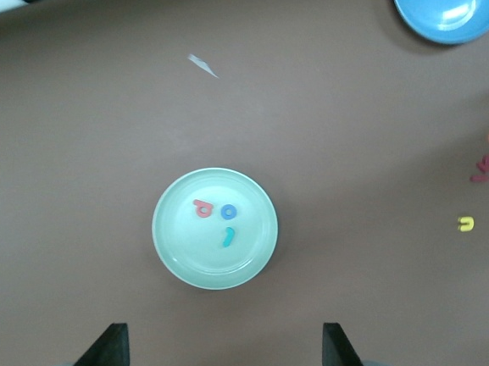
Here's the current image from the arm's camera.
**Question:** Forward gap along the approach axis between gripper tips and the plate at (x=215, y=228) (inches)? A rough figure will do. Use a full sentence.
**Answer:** The forward distance from the fingertips along the tool axis to the plate at (x=215, y=228) is 15 in.

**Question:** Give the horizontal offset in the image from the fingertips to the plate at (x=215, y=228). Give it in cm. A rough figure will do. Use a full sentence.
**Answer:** Laterally, the plate at (x=215, y=228) lies away from the gripper tips by 4 cm left.

